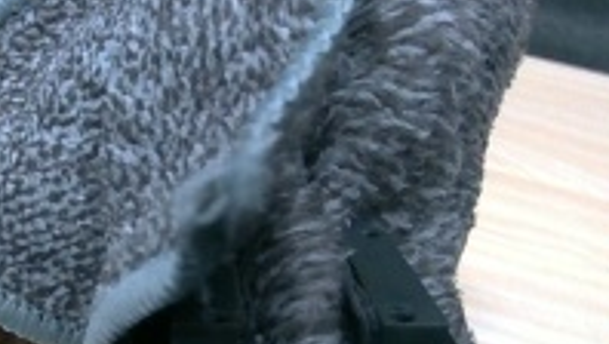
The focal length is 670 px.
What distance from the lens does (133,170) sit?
3.46 inches

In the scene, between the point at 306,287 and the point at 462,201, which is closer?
the point at 306,287

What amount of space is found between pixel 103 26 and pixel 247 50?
0.02m

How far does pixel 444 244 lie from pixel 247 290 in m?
0.04

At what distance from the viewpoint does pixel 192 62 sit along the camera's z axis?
0.291 feet

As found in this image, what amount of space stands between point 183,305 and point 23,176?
3.0 centimetres

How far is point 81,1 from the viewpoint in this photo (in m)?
0.10

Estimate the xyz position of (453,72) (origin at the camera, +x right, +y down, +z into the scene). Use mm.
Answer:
(21, -14, 102)

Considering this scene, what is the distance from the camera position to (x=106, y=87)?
0.09 m

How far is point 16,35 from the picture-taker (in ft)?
0.30

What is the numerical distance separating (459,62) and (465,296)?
0.25 m

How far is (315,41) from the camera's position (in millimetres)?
87

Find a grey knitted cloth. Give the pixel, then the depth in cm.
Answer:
(186, 75), 8.9 cm

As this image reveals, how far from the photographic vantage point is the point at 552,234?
14.82 inches

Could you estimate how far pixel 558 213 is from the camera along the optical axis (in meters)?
0.39

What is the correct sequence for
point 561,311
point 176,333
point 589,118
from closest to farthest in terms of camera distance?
point 176,333 → point 561,311 → point 589,118

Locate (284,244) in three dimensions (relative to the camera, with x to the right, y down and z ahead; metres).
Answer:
(-0.003, 0.010, 0.091)

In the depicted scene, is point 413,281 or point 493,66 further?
point 493,66
